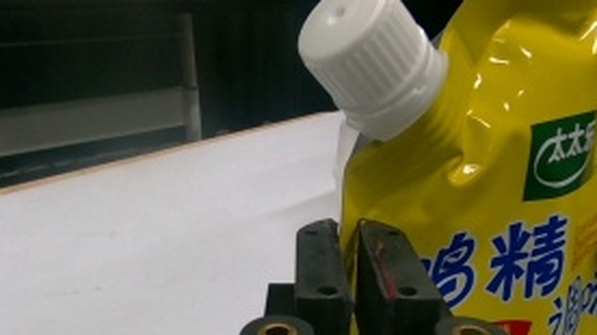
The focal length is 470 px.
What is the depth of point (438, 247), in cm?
12.4
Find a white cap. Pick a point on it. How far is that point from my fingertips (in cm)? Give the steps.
Where the fingertips would meet: at (341, 265), depth ≈ 11.4 cm
White cap: at (375, 63), depth ≈ 9.5 cm
Ahead = object depth - fingertip depth = 9.5 - 11.4 = -1.9 cm
Right of the fingertips ≈ 0.5 cm
Down from the fingertips ≈ -4.2 cm
Total distance = √(ahead² + right² + down²) = √((-1.9)² + 0.5² + (-4.2)²) = 4.6 cm
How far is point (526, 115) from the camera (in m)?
0.11
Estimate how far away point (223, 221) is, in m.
0.39
